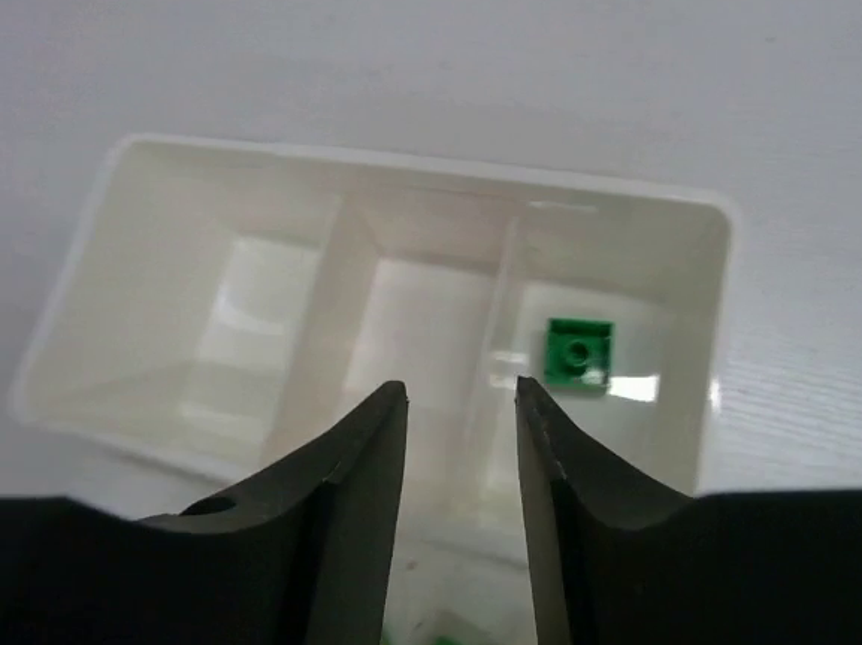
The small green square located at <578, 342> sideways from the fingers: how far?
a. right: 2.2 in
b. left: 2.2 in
a
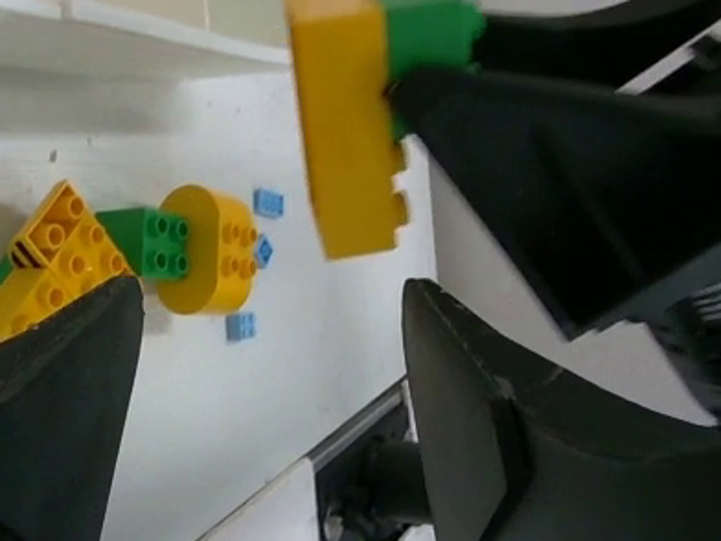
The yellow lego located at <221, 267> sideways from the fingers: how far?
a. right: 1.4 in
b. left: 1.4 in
b
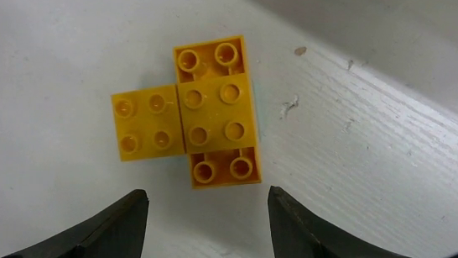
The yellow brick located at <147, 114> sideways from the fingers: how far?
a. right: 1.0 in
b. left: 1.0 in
b
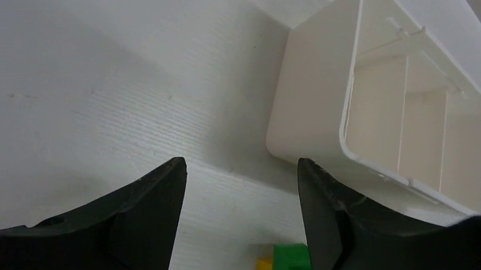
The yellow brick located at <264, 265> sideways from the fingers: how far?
right: 0.4 in
